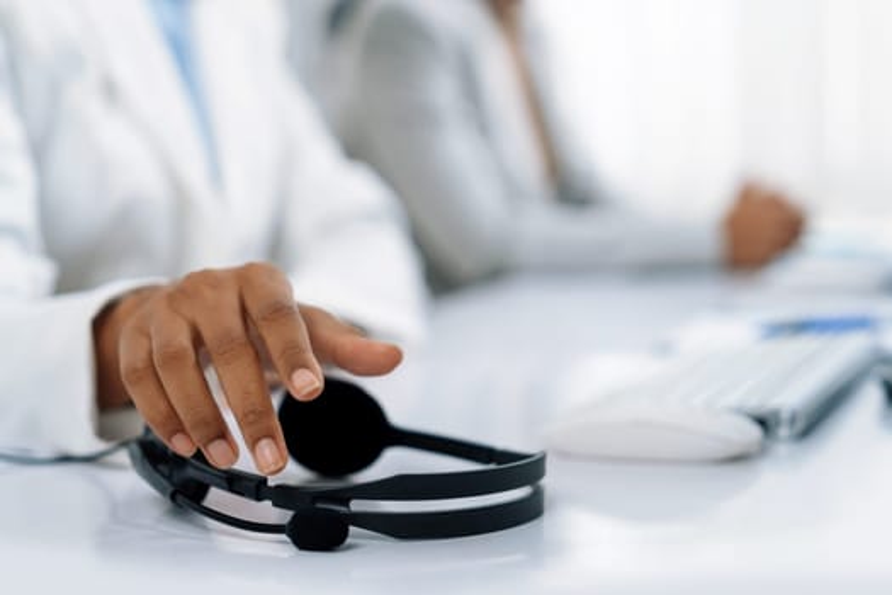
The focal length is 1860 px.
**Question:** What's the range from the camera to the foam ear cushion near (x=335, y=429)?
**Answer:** about 98cm

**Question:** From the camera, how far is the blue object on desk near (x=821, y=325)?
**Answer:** about 146cm

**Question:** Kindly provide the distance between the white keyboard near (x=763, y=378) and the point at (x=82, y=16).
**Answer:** about 58cm

